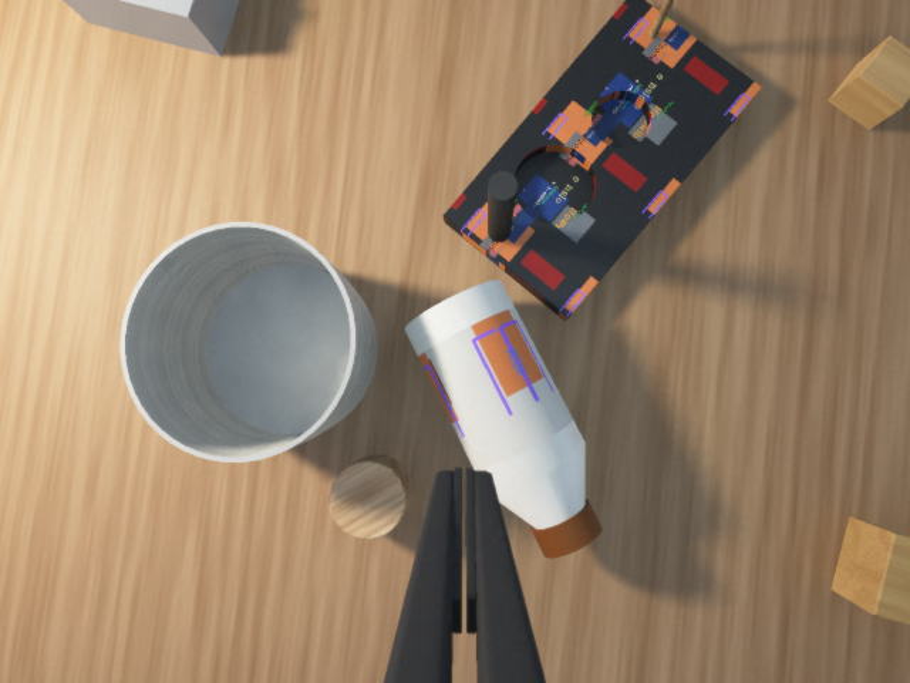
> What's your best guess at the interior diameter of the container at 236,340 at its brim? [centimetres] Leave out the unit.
10
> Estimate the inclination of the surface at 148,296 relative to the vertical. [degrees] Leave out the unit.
1
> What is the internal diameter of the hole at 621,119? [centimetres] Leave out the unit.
3
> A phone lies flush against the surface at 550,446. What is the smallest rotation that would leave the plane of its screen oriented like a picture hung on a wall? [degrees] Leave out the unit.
67
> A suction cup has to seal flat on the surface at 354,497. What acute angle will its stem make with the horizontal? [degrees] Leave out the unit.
90
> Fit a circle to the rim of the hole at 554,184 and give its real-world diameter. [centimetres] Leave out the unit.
4
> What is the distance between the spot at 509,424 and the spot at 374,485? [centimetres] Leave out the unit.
7
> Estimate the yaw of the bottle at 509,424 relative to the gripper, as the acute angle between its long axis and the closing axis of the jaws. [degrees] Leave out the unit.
63
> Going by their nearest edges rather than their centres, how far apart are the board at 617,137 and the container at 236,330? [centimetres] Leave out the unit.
6
